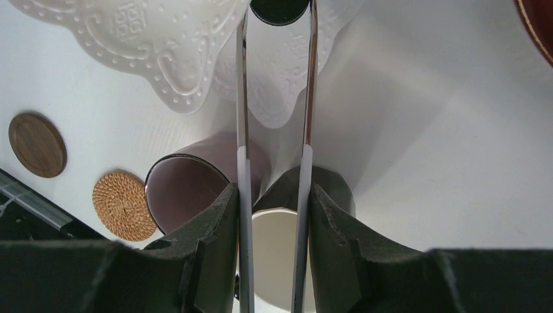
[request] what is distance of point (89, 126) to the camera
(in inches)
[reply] 13.4 inches.
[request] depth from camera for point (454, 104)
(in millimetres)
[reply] 226 millimetres.
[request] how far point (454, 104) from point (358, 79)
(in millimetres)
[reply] 79 millimetres.
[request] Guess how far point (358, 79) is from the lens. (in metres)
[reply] 0.240 metres.
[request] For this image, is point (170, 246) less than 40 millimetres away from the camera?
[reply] No.
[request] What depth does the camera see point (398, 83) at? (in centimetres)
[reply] 23.3 centimetres.
